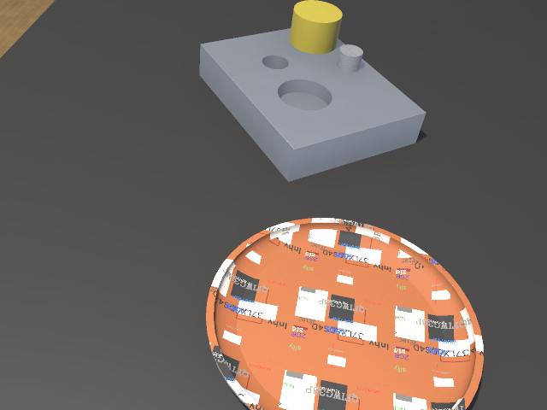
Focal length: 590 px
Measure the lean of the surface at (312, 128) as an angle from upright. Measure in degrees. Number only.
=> 90
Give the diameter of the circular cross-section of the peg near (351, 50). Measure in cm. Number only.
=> 2
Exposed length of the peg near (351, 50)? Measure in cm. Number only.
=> 2
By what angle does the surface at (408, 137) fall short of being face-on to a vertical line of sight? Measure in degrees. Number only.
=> 90
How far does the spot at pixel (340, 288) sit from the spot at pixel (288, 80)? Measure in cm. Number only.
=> 23
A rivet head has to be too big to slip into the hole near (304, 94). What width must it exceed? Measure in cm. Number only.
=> 5
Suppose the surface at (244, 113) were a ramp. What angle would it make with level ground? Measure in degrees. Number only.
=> 90
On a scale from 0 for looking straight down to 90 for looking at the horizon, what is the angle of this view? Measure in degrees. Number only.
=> 47
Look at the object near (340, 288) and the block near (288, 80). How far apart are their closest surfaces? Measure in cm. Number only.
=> 6
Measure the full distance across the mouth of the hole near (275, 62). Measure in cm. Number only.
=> 3
